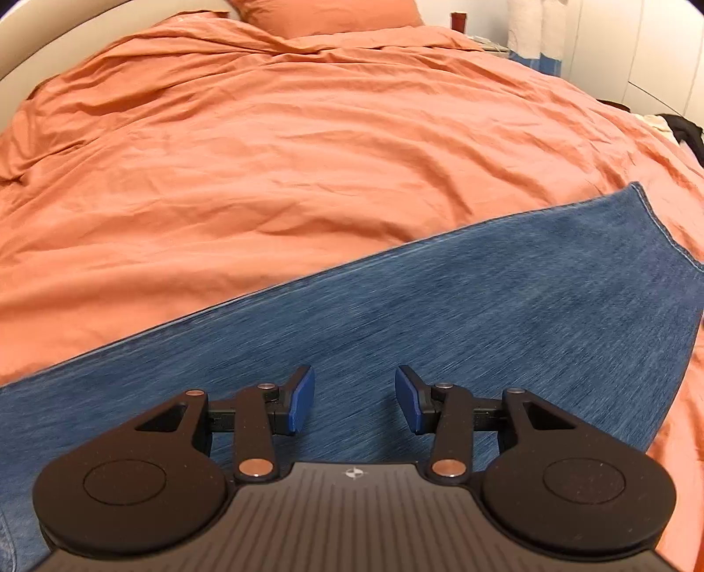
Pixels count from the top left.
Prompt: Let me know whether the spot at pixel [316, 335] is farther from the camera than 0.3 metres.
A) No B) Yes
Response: A

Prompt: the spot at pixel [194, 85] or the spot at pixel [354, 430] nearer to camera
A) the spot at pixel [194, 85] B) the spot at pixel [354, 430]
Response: B

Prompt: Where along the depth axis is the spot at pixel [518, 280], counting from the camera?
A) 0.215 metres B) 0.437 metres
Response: A

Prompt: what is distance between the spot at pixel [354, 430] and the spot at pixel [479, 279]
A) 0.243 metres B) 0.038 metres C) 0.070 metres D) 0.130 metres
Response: D

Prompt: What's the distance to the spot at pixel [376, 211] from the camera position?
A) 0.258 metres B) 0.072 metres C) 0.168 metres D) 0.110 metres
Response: A

